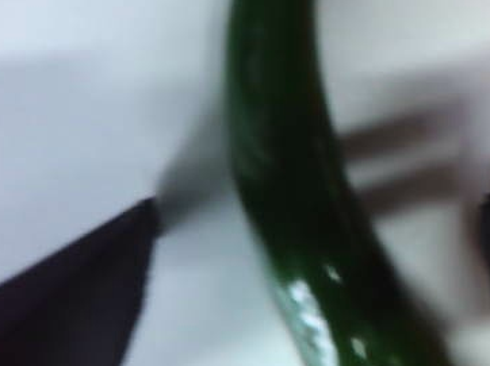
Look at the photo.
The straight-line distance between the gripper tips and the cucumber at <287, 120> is 3.0 cm.
